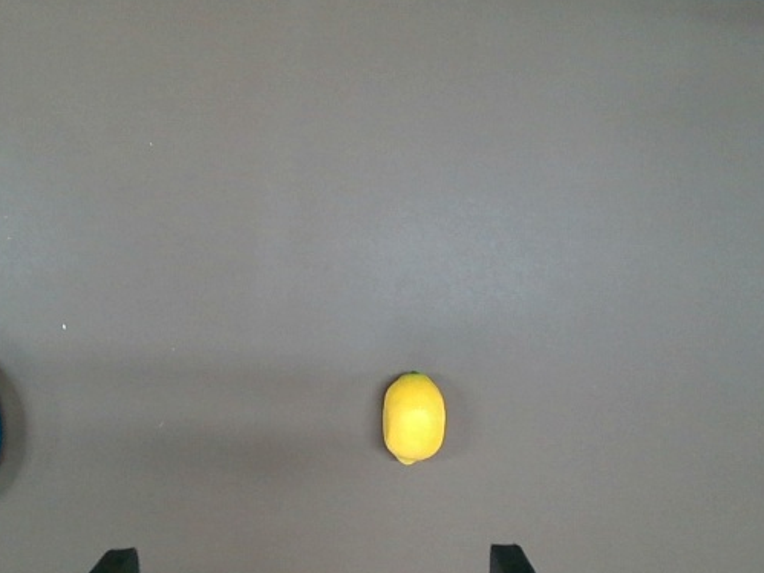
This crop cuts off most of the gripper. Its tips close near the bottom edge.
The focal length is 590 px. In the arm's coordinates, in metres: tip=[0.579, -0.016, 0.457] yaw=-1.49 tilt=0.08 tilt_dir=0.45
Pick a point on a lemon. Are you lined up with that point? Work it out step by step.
Lemon: pixel (414, 419)
Spot straight below the gripper: (352, 378)
Error right in the image ≈ 0.059 m
Error up in the image ≈ -0.033 m
Image right, in the arm's axes = (cos(yaw), sin(yaw)) = (cos(-1.49), sin(-1.49)) = (0.081, -0.997)
Image up, in the arm's axes = (-sin(yaw), cos(yaw)) = (0.997, 0.081)
Move = error right × image right + error up × image up = 0.059 × (0.081, -0.997) + (-0.033) × (0.997, 0.081) = (-0.028, -0.061) m
Target = tip + move = (0.579, -0.016) + (-0.028, -0.061) = (0.551, -0.077) m
Length of the move = √((-0.028)² + (-0.061)²) = 0.067 m
Lined up (within 0.02 m)? 0.067 ≥ 0.02, so no
